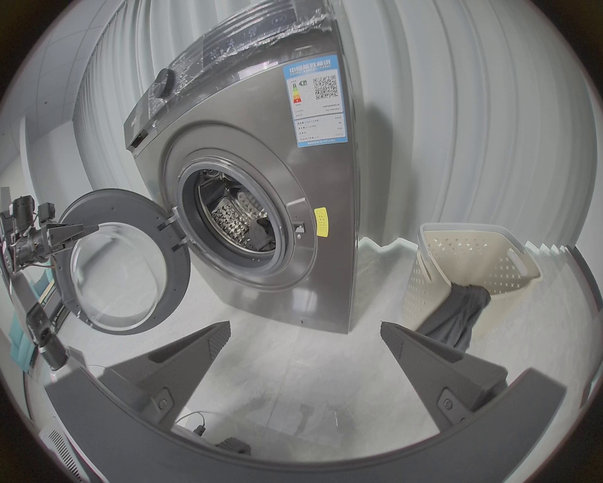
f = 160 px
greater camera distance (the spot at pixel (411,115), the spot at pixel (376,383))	the spot at pixel (411,115)
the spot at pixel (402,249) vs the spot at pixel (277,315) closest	the spot at pixel (277,315)
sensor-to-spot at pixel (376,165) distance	655 mm
